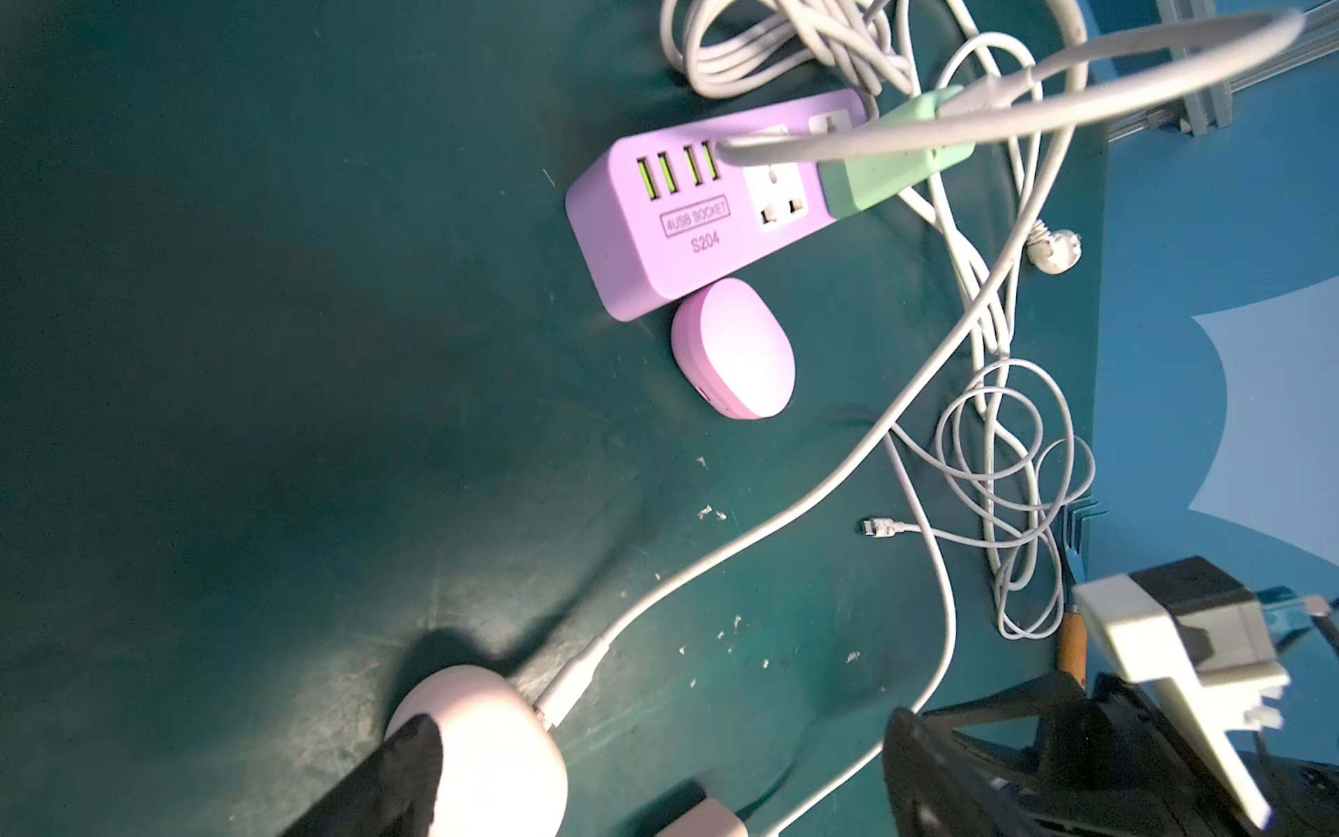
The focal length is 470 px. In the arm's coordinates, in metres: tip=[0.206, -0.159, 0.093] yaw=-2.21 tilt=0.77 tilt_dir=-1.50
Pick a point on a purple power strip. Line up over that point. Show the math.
Purple power strip: pixel (674, 225)
Spot straight below the gripper: (518, 612)
Offset right in the image ≈ 0.040 m
Offset up in the image ≈ 0.123 m
Image right, in the arm's axes = (cos(yaw), sin(yaw)) = (cos(-2.21), sin(-2.21)) = (-0.597, -0.803)
Image up, in the arm's axes = (-sin(yaw), cos(yaw)) = (0.803, -0.597)
Move = offset right × image right + offset up × image up = 0.040 × (-0.597, -0.803) + 0.123 × (0.803, -0.597) = (0.075, -0.106) m
New position = tip + move = (0.206, -0.159) + (0.075, -0.106) = (0.281, -0.265) m
Distance to move = √(0.075² + (-0.106)²) = 0.130 m
Already lined up (within 0.02 m)? 0.130 ≥ 0.02, so no
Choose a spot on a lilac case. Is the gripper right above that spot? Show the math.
Lilac case: pixel (731, 347)
Spot straight below the gripper: (518, 612)
Offset right in the image ≈ 0.074 m
Offset up in the image ≈ 0.090 m
Image right, in the arm's axes = (cos(yaw), sin(yaw)) = (cos(-2.21), sin(-2.21)) = (-0.597, -0.803)
Image up, in the arm's axes = (-sin(yaw), cos(yaw)) = (0.803, -0.597)
Move = offset right × image right + offset up × image up = 0.074 × (-0.597, -0.803) + 0.090 × (0.803, -0.597) = (0.028, -0.113) m
New position = tip + move = (0.206, -0.159) + (0.028, -0.113) = (0.234, -0.272) m
Distance to move = √(0.028² + (-0.113)²) = 0.116 m
Lined up (within 0.02 m)? 0.116 ≥ 0.02, so no
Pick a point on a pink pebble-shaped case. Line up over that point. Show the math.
Pink pebble-shaped case: pixel (478, 747)
Spot straight below the gripper: (518, 612)
Offset right in the image ≈ -0.020 m
Offset up in the image ≈ -0.024 m
Image right, in the arm's axes = (cos(yaw), sin(yaw)) = (cos(-2.21), sin(-2.21)) = (-0.597, -0.803)
Image up, in the arm's axes = (-sin(yaw), cos(yaw)) = (0.803, -0.597)
Move = offset right × image right + offset up × image up = -0.020 × (-0.597, -0.803) + (-0.024) × (0.803, -0.597) = (-0.007, 0.030) m
New position = tip + move = (0.206, -0.159) + (-0.007, 0.030) = (0.199, -0.129) m
Distance to move = √((-0.007)² + 0.030²) = 0.031 m
Already lined up (within 0.02 m)? 0.031 ≥ 0.02, so no
